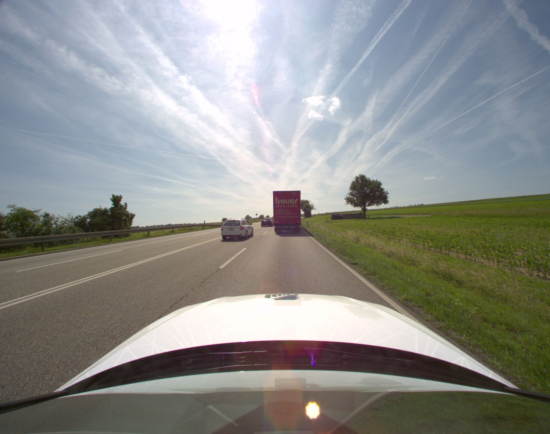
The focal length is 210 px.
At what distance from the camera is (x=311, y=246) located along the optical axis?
1025 centimetres

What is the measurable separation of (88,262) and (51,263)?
150cm

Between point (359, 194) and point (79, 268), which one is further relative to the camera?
point (359, 194)

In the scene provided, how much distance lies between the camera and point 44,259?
8617 millimetres

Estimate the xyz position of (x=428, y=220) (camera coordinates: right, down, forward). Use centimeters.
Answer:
(2241, 71, 3086)

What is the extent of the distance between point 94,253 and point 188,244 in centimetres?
428

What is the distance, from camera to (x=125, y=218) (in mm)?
18758

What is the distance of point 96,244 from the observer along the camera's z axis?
514 inches

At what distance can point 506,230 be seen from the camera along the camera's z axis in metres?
15.6

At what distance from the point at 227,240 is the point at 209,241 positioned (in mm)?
1259

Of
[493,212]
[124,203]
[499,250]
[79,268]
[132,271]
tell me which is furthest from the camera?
[493,212]

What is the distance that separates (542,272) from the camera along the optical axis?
22.0 feet

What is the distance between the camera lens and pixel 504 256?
8397mm

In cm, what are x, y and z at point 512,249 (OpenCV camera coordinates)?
(1015, 145, 895)

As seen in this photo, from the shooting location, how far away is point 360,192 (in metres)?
52.8

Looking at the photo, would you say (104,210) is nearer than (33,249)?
No

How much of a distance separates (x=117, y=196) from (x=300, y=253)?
1883 centimetres

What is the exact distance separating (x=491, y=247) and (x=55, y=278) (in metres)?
16.5

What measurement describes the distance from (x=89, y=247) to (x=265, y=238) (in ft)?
34.8

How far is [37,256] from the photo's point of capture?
9.52 meters

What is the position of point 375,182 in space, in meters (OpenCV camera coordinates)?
(25.24, -8.48, 53.49)

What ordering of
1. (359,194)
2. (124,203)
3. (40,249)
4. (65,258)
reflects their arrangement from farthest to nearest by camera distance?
(359,194)
(124,203)
(40,249)
(65,258)

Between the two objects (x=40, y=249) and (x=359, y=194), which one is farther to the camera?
(x=359, y=194)
